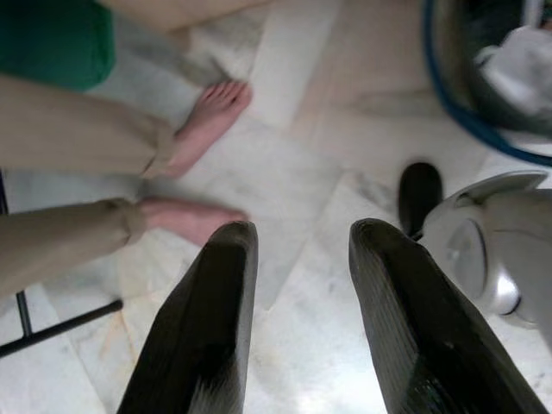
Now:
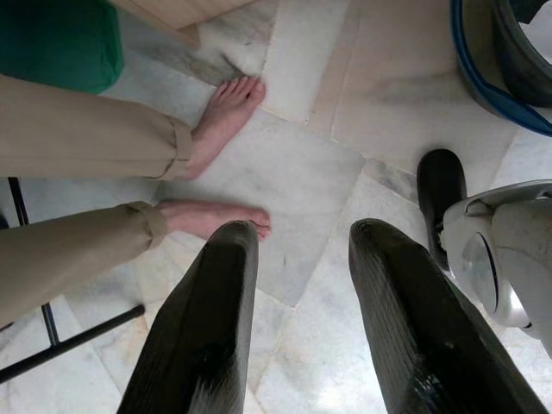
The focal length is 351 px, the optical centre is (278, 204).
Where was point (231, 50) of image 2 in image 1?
[220, 54]
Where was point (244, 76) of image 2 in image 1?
[231, 81]
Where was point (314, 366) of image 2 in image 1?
[285, 370]
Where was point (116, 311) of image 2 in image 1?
[94, 305]
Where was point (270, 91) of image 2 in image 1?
[255, 97]
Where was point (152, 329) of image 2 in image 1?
on the gripper
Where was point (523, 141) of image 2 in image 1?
[495, 161]
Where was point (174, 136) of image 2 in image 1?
[155, 136]
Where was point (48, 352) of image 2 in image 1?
[23, 342]
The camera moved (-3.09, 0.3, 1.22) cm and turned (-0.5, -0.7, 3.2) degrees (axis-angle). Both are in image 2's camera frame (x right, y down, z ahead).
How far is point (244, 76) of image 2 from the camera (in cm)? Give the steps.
In image 1: (231, 81)
Lens distortion: small
Without the rotation = (231, 81) rotated by (0.5, 0.7, -3.2) degrees = (228, 80)
Parallax in x = 228 − 244 = -16 px
Pixels from centre = 228 − 278 = -50 px
Depth = (focal length × move right − pixels from centre × move ahead) ÷ parallax = (351 × (-3.09) − (-50) × 1.22) ÷ (-16) = (-1084.59 − (-61)) ÷ (-16) = -1023.59 ÷ (-16) = 64.0 cm
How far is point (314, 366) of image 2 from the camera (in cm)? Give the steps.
In image 1: (285, 370)
Lens distortion: small
Without the rotation = (285, 370) rotated by (0.5, 0.7, -3.2) degrees = (298, 366)
Parallax in x = 298 − 314 = -16 px
Pixels from centre = 298 − 278 = 20 px
Depth = (focal length × move right − pixels from centre × move ahead) ÷ parallax = (351 × (-3.09) − 20 × 1.22) ÷ (-16) = (-1084.59 − 24.4) ÷ (-16) = -1108.99 ÷ (-16) = 69.3 cm
